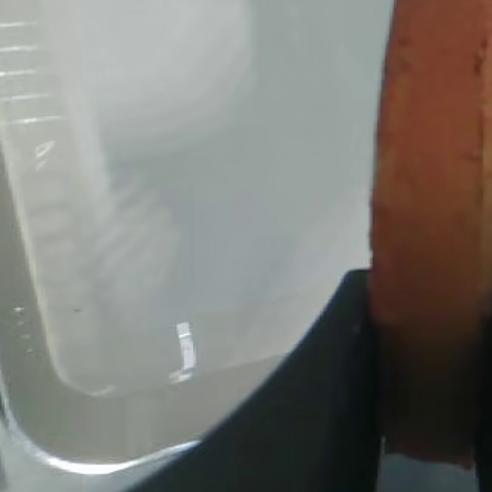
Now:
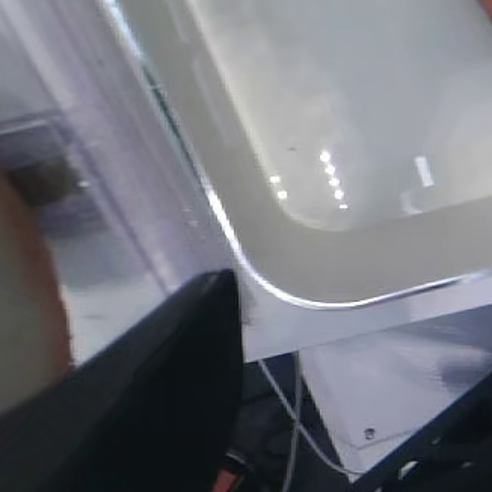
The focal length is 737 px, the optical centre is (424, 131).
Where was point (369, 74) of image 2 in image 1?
[158, 240]
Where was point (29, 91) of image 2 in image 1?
out of view
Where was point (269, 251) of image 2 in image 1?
[35, 412]
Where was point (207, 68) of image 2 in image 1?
[3, 226]
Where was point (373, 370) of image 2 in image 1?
out of view
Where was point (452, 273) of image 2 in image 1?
hidden
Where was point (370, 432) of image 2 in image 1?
out of view
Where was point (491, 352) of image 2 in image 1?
out of view
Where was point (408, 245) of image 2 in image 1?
[178, 407]
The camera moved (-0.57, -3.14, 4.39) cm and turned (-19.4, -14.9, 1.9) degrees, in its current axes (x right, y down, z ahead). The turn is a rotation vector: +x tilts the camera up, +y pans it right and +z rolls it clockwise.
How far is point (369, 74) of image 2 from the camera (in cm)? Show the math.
Match in image 1: (158, 240)
Lens distortion: small
Without the rotation = (158, 240) rotated by (19.4, 14.9, -1.9) degrees = (360, -7)
Shift in y = -7 − 74 = -81 px
Pixels from centre = -7 − 131 = -138 px
Depth = (focal length × move down − pixels from centre × move ahead) ÷ shift = (737 × (-3.14) − (-138) × 4.39) ÷ (-81) = (-2314.18 − (-605.82)) ÷ (-81) = -1708.36 ÷ (-81) = 21.1 cm
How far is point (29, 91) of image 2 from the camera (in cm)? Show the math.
Match in image 1: out of view, so can't triangulate
Depth ≈ 19.8 cm
